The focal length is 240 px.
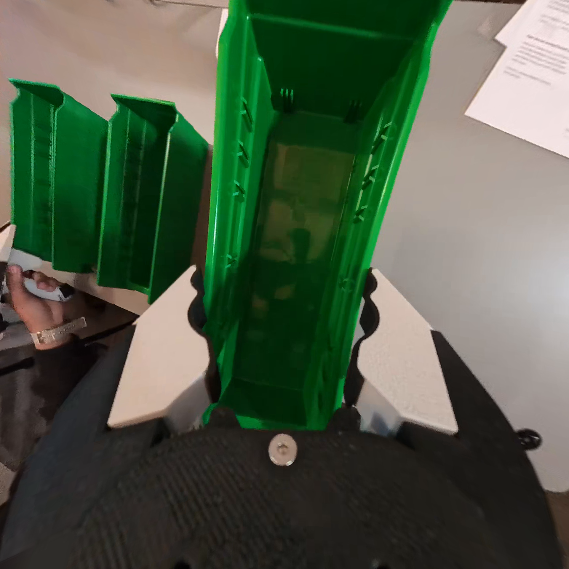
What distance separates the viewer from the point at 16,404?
2.02 meters

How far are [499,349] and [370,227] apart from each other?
35.7 cm

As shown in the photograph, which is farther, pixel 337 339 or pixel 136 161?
pixel 136 161

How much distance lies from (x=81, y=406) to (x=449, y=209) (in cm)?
41.3

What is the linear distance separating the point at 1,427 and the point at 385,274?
343.0 cm

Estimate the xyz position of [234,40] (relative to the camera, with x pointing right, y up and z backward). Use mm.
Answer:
(-26, 127, -124)

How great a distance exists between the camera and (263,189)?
205 mm

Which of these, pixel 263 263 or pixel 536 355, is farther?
pixel 536 355

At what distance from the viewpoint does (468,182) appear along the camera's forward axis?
1.054ft

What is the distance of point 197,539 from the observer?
0.128 feet

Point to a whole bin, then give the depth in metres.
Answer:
(308, 184), 0.203 metres

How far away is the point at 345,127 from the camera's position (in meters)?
0.20

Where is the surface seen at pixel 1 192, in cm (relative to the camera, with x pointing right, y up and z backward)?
(-65.8, 21.3, -55.6)

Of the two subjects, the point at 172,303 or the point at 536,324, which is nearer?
the point at 172,303

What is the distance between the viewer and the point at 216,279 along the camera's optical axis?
0.15m

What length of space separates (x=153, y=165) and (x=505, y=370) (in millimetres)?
634

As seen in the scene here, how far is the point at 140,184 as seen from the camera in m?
0.39

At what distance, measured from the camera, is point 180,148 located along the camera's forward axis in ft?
1.12
